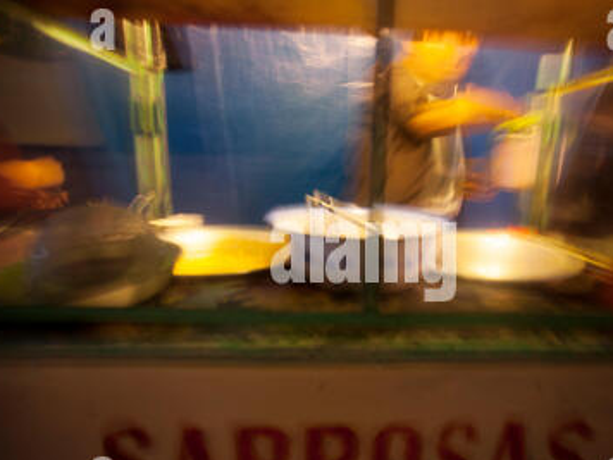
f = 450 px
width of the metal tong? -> 3.8 centimetres.
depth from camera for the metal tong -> 116.5 centimetres.
